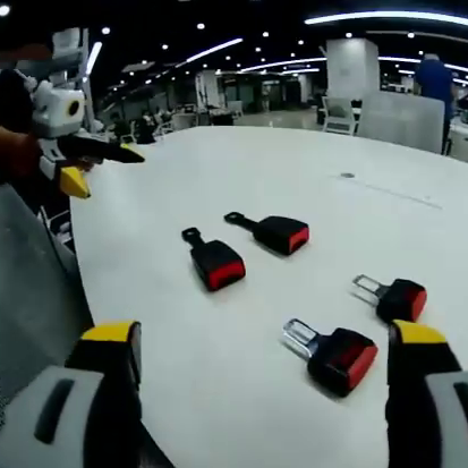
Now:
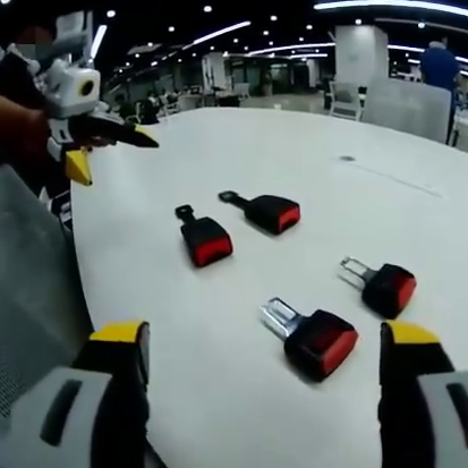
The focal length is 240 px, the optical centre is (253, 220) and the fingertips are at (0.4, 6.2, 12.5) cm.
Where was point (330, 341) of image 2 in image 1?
[353, 358]
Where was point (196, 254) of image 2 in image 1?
[209, 278]
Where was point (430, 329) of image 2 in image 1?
[437, 329]
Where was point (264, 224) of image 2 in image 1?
[274, 246]
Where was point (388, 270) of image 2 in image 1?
[399, 284]
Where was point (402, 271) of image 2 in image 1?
[413, 285]
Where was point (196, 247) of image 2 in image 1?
[209, 271]
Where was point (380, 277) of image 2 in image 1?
[392, 292]
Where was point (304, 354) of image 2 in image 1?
[330, 372]
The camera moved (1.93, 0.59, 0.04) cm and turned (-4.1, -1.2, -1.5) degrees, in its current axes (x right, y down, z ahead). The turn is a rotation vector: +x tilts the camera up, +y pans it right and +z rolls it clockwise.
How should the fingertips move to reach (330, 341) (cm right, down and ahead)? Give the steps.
In image 1: (353, 358)
Lens distortion: too large to triangulate
Estimated depth ≈ 15.2 cm
Right of the camera ≈ 5.6 cm
Down from the camera ≈ 8.8 cm
From the fingertips = (right, down, depth) - fingertips = (5.6, 8.8, 15.2) - (0.4, 6.2, 12.5) = (5.2, 2.6, 2.7) cm
Would closing now pinch that exact spot? no
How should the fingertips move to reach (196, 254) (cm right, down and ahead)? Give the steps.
In image 1: (209, 278)
Lens distortion: small
Without the rotation = (209, 278) rotated by (4.1, 1.2, 1.5) degrees = (214, 259)
Disparity in x = 214 - 196 = 18 px
Pixels from centre = 214 - 253 = -39 px
Depth = (focal length * move right - pixels from centre * move ahead) / disparity = (240 * 1.93 - (-39) * 0.04) / 18 = (463.2 - (-1.56)) / 18 = 464.76 / 18 = 25.8 cm
Right of the camera ≈ -6.3 cm
Down from the camera ≈ 3.7 cm
From the fingertips = (right, down, depth) - fingertips = (-6.3, 3.7, 25.8) - (0.4, 6.2, 12.5) = (-6.7, -2.5, 13.3) cm
Would closing now pinch that exact spot? no
